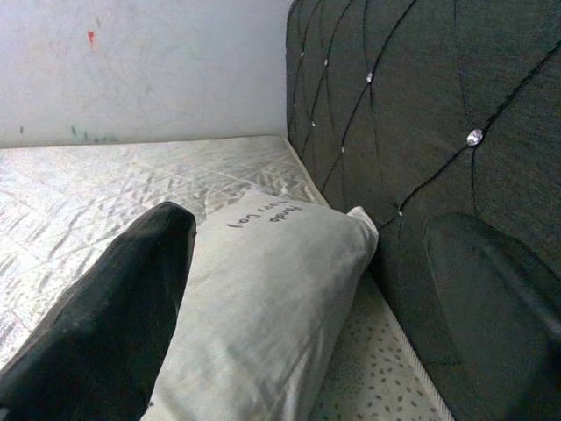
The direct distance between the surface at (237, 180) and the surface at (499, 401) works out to 101.7cm.
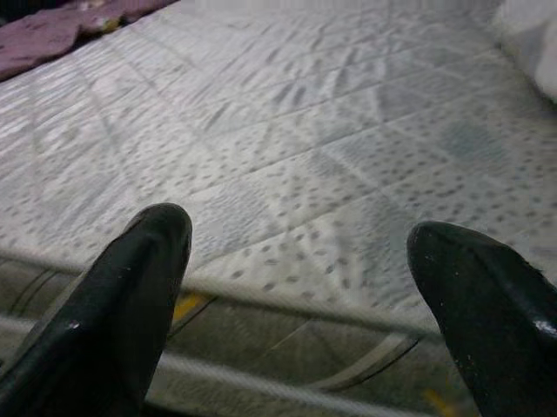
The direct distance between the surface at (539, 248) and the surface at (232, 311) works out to 23.0cm.
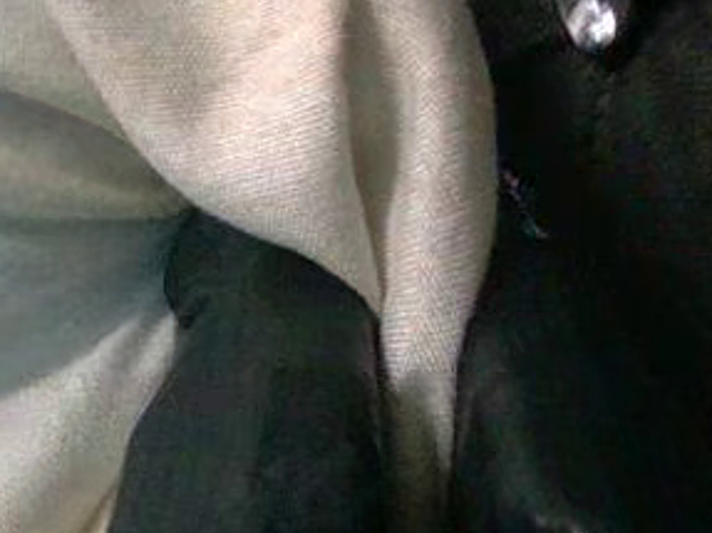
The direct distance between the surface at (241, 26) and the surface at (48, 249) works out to 2.9cm.
